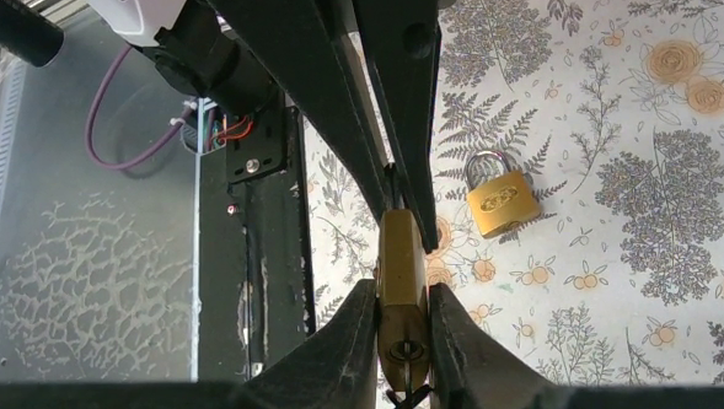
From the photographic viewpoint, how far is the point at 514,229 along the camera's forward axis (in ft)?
1.35

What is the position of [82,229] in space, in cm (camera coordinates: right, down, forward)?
(-32.8, 3.0, 65.4)

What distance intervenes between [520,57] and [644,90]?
4.33 inches

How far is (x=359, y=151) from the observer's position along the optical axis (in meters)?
0.15

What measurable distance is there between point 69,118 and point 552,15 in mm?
631

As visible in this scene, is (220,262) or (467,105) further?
(220,262)

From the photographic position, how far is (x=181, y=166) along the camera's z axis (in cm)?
61.2

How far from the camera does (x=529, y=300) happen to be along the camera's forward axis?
0.39 metres

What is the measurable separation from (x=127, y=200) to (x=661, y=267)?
0.56m

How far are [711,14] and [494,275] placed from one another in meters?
0.27

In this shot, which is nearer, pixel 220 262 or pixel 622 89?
pixel 622 89

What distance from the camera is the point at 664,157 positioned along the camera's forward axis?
377mm

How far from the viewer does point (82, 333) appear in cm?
59.2

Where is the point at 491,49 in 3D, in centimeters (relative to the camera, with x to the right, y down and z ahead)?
(11.8, -14.1, 48.1)

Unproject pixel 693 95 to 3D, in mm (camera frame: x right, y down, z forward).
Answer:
(250, -83, 382)

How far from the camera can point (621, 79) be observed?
0.41m

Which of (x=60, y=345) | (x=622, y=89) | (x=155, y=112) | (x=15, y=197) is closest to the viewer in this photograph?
(x=622, y=89)

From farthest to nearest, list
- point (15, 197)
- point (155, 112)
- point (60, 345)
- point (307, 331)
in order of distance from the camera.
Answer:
point (15, 197), point (155, 112), point (60, 345), point (307, 331)

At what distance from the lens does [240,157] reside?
1.858 feet

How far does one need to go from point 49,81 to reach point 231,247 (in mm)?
472

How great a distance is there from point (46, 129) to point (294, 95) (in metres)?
0.76

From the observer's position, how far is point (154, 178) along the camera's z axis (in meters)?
0.63
